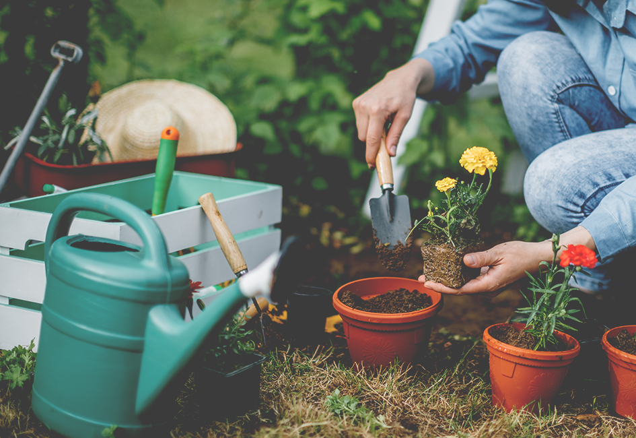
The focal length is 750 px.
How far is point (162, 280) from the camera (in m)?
0.982
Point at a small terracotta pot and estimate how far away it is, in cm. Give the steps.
Location: (385, 327)
Endpoints: (344, 328), (441, 309)
Apparent size = sqrt((441 - 344)^2 + (328 - 309)^2) = 99 px
Real size ≈ 15.8 cm
Depth = focal length * real size / apparent size = 750 * 15.8 / 99 = 119.7 cm
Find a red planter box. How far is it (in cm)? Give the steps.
Location: (110, 172)
Endpoints: (15, 178), (233, 164)
Apparent size = sqrt((233 - 15)^2 + (178 - 164)^2) = 218 px
Real size ≈ 42.2 cm
Depth = focal length * real size / apparent size = 750 * 42.2 / 218 = 145.2 cm
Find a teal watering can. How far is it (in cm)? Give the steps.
Location: (126, 323)
Endpoints: (40, 418), (290, 238)
Apparent size = sqrt((290 - 40)^2 + (418 - 238)^2) = 308 px
Real size ≈ 40.4 cm
Depth = focal length * real size / apparent size = 750 * 40.4 / 308 = 98.4 cm
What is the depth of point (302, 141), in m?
2.169
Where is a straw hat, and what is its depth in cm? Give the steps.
Location: (159, 112)
Endpoints: (97, 116), (235, 122)
Apparent size = sqrt((235 - 97)^2 + (122 - 116)^2) = 138 px
Real size ≈ 30.4 cm
Depth = focal length * real size / apparent size = 750 * 30.4 / 138 = 165.2 cm
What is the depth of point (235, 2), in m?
2.293
